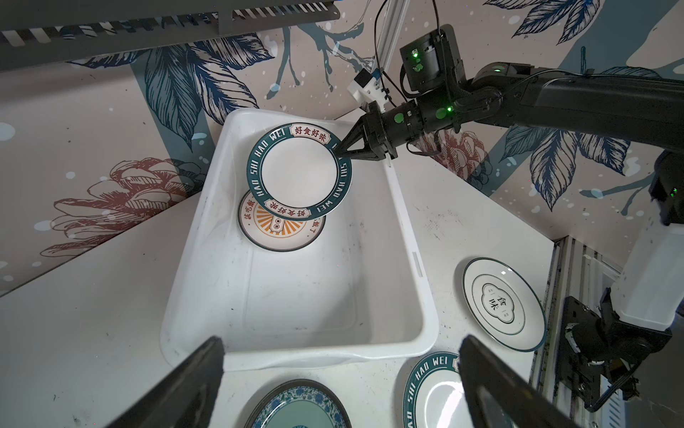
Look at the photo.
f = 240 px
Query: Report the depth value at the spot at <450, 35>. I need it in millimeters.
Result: 312
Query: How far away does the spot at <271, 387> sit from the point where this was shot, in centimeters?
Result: 35.1
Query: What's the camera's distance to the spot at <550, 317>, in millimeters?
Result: 522
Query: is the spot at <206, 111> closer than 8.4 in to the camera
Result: nope
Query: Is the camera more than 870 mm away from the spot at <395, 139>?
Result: nope
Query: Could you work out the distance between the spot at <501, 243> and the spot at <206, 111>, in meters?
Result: 0.734
